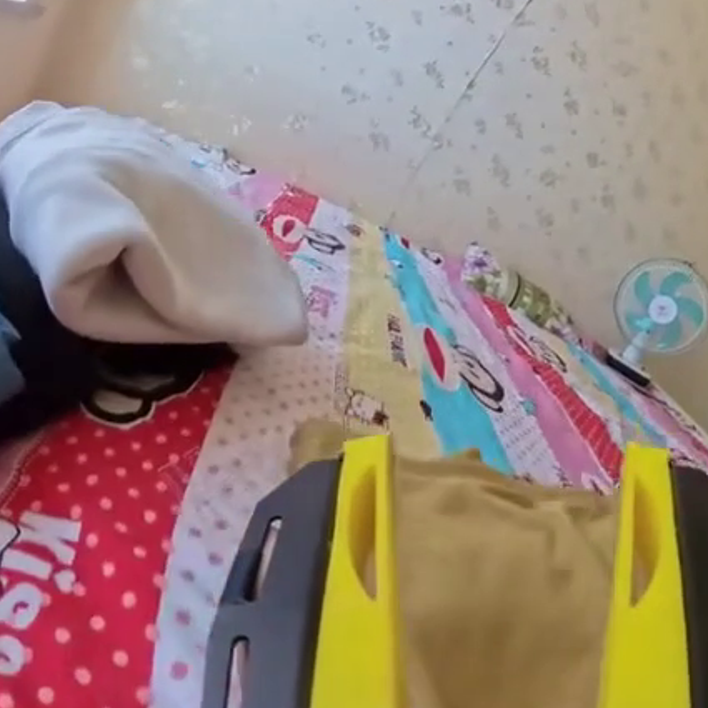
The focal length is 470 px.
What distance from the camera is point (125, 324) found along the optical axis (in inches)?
13.92

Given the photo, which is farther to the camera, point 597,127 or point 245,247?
point 597,127

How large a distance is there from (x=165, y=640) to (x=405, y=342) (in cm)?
60.5

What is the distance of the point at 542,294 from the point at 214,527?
1.595m

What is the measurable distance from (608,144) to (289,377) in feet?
5.458

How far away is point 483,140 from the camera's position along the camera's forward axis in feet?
5.211

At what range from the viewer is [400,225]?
5.627 ft

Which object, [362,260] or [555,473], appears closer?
[555,473]

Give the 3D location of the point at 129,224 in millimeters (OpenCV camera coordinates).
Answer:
(-152, -88, 305)

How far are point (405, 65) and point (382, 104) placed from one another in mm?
154

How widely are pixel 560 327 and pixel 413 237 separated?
630mm

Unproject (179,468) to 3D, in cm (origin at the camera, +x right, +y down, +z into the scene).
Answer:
(-13.3, 7.8, 34.2)

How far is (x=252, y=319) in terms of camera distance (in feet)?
1.382

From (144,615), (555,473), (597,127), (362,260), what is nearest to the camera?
(144,615)

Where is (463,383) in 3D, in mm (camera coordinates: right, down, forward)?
(174, 46, 742)

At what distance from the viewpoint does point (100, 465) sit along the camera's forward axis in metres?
0.314

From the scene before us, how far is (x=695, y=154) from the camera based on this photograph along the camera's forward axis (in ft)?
5.024

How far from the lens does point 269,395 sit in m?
0.477

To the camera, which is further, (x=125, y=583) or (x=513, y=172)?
(x=513, y=172)

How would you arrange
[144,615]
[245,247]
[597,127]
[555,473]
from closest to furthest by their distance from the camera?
[144,615] < [245,247] < [555,473] < [597,127]

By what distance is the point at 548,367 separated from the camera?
3.806ft

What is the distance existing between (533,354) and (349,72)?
1137 mm

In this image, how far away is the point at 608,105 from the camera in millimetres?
1498
